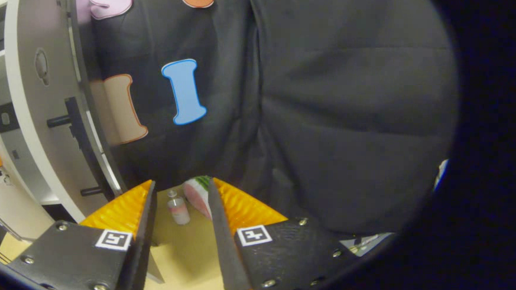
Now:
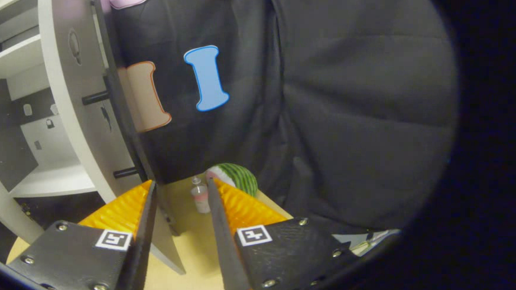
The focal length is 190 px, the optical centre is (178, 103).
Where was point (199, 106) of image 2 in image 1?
[176, 120]
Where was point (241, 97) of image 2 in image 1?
[219, 111]
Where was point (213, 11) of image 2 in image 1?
[193, 23]
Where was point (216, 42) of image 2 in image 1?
[194, 56]
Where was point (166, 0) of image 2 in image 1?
[147, 12]
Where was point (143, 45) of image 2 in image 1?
[122, 57]
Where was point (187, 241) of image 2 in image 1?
[165, 252]
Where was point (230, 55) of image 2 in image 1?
[209, 69]
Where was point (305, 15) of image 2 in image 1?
[286, 28]
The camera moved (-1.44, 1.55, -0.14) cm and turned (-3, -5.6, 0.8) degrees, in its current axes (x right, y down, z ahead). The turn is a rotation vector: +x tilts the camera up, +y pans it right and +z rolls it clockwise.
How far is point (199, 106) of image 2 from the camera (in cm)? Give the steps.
Same point in image 1: (176, 120)
Lens distortion: small
With the camera's turn undone = (176, 120) rotated by (3, 5.6, -0.8) degrees = (195, 110)
Shift in x = 195 - 199 = -4 px, too small to triangulate
Depth ≈ 58.6 cm
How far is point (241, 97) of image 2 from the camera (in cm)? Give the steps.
Same point in image 1: (219, 111)
Lens distortion: small
With the camera's turn undone = (219, 111) rotated by (3, 5.6, -0.8) degrees = (239, 100)
Shift in y = 100 - 97 = 3 px, too small to triangulate
Depth ≈ 59.4 cm
